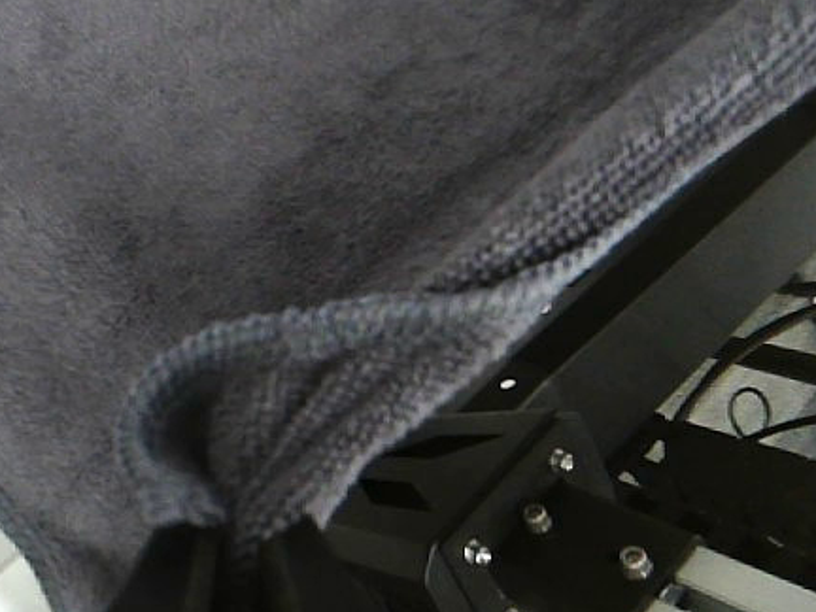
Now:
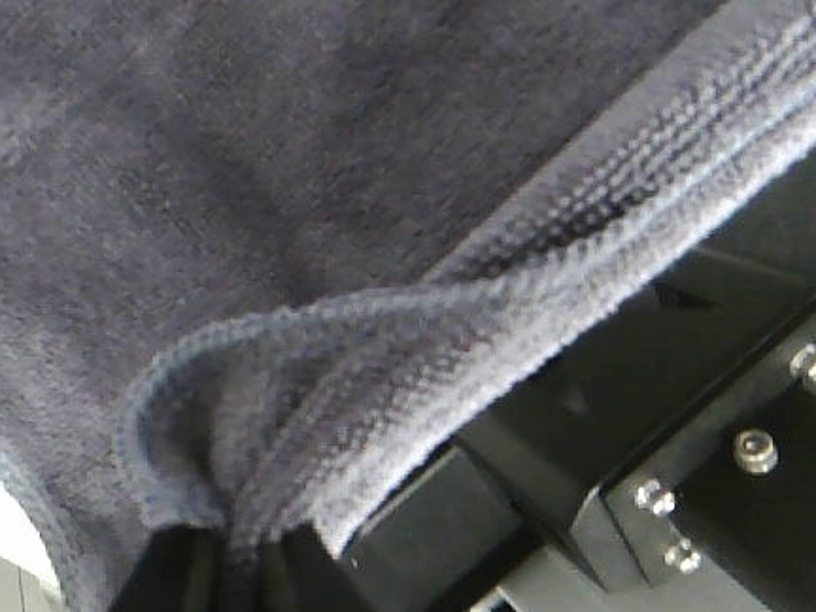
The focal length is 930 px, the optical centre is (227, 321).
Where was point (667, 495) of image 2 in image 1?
[484, 549]
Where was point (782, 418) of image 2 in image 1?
[551, 498]
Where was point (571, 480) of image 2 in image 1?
[416, 544]
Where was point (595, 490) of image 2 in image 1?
[435, 545]
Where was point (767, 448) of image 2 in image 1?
[542, 514]
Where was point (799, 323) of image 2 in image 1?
[547, 431]
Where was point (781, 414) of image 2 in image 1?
[550, 496]
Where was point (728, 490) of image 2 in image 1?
[523, 546]
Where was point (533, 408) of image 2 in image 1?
[399, 518]
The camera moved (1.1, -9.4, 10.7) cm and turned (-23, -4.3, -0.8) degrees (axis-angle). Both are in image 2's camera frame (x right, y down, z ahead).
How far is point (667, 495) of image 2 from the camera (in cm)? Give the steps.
Match in image 1: (484, 549)
Lens distortion: small
With the camera's turn undone = (484, 549) rotated by (23, 4.3, 0.8) degrees = (556, 175)
Disparity in y = 175 - 495 = -320 px
Pixels from centre = 175 - 321 = -146 px
Depth = (focal length * move down - pixels from centre * move ahead) / disparity = (930 * (-9.4) - (-146) * 10.7) / (-320) = (-8742 - (-1562.2)) / (-320) = -7179.8 / (-320) = 22.4 cm
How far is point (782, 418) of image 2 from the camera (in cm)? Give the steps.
Match in image 1: (551, 498)
Lens distortion: small
With the camera's turn undone = (551, 498) rotated by (23, 4.3, 0.8) degrees = (634, 124)
Disparity in y = 124 - 418 = -294 px
Pixels from centre = 124 - 321 = -197 px
Depth = (focal length * move down - pixels from centre * move ahead) / disparity = (930 * (-9.4) - (-197) * 10.7) / (-294) = (-8742 - (-2107.9)) / (-294) = -6634.1 / (-294) = 22.6 cm
